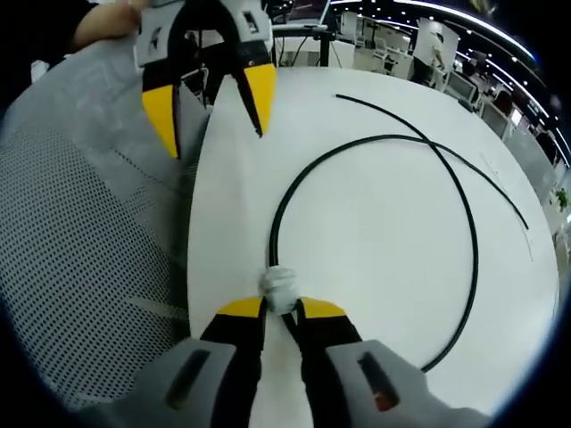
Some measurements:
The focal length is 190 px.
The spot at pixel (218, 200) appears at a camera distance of 6.9 inches.
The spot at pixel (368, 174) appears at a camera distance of 7.5 inches.
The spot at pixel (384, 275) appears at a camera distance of 5.3 inches.
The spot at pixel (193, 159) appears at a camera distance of 9.2 inches.
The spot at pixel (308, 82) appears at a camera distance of 13.9 inches.
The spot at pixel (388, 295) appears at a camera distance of 4.9 inches.
